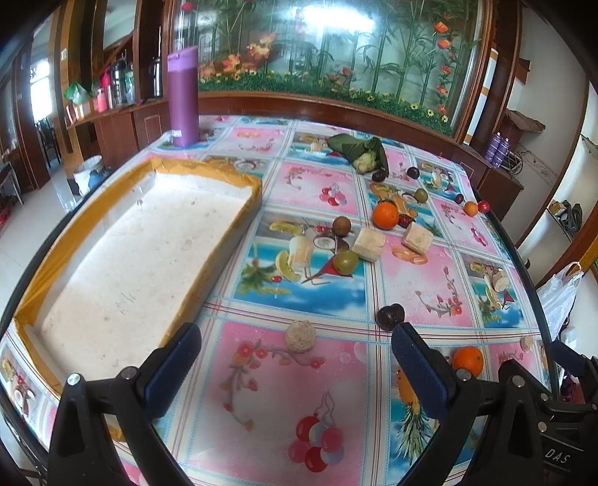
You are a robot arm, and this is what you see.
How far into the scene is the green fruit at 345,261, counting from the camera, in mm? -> 218 millimetres
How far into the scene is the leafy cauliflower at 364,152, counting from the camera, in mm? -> 372 millimetres
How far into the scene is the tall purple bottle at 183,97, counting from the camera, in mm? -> 332 millimetres
